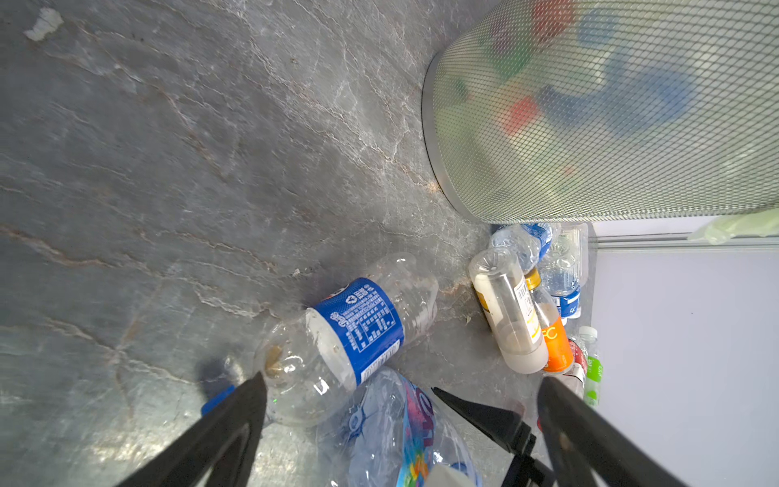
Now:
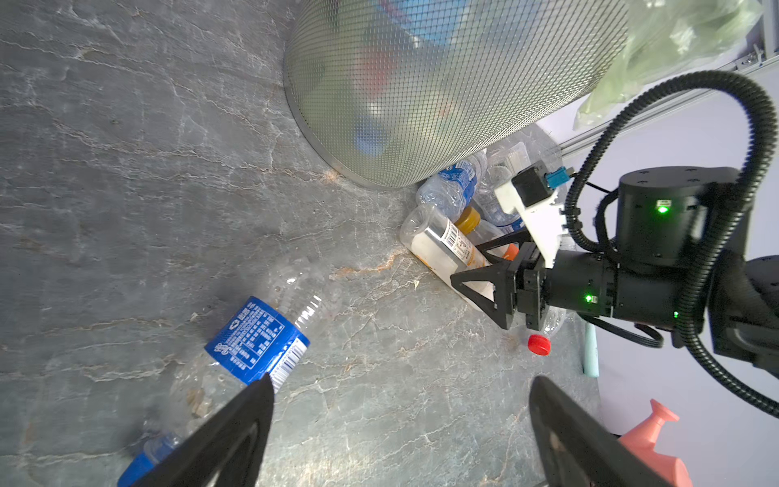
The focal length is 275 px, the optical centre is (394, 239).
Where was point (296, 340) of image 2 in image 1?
[397, 341]
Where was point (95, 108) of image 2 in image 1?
[283, 42]
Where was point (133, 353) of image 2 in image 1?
[239, 287]
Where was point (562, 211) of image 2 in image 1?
moved
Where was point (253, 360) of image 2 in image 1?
[363, 345]
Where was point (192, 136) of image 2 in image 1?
[345, 101]
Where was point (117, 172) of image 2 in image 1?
[281, 107]
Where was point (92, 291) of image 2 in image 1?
[228, 210]
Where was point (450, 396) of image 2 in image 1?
[465, 445]
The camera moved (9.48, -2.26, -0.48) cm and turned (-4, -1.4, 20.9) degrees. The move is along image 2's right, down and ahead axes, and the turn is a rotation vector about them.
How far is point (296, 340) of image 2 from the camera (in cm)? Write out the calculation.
Match in image 1: (397, 341)
Lens distortion: small
Corrected for the turn = (397, 341) rotated by (4, 1.4, -20.9) degrees = (435, 312)
Shift in x = 435 − 296 = 139 px
Pixels from centre = 435 − 394 = 41 px
Depth = (focal length × move right − pixels from centre × move ahead) ÷ shift = (275 × 9.48 − 41 × (-0.48)) ÷ 139 = (2607 − (-19.68)) ÷ 139 = 2626.68 ÷ 139 = 18.9 cm
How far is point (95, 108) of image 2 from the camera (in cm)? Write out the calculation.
Match in image 1: (283, 42)
Lens distortion: small, but non-square pixels can throw off triangulation
Depth ≈ 19.7 cm
